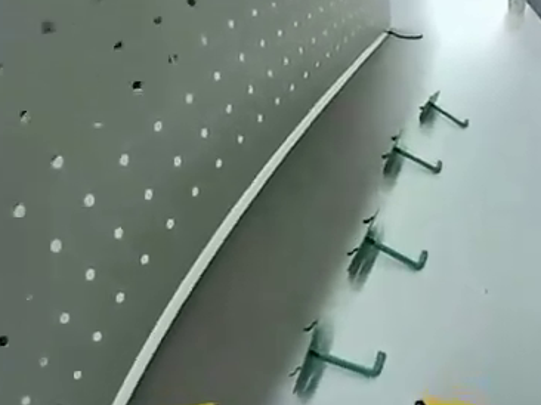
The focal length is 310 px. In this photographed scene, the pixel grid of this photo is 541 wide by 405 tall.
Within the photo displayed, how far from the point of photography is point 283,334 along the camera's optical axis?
0.168m

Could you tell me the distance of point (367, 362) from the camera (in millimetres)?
144

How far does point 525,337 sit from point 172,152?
22.9cm

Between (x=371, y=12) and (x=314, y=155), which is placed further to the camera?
(x=371, y=12)

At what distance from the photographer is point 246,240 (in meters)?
0.220

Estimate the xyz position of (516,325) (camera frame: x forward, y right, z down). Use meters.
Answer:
(0.129, 0.142, 0.066)

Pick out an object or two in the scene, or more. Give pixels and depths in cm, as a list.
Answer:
- white table [532, 269]: 14.7 cm
- pegboard mounting plate [59, 164]: 11.2 cm

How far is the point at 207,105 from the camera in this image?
7.16 inches

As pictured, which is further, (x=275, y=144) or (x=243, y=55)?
(x=275, y=144)

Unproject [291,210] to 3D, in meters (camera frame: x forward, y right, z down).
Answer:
(0.228, 0.016, 0.006)

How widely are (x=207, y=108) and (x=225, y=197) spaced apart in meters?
0.065

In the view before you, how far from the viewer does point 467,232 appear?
0.587ft

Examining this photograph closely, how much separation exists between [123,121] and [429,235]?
7.52 inches

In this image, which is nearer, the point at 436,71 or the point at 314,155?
the point at 314,155

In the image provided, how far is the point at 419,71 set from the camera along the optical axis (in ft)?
1.108

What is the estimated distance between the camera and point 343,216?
0.699 feet

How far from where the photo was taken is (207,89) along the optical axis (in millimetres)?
178

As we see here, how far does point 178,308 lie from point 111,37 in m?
0.165
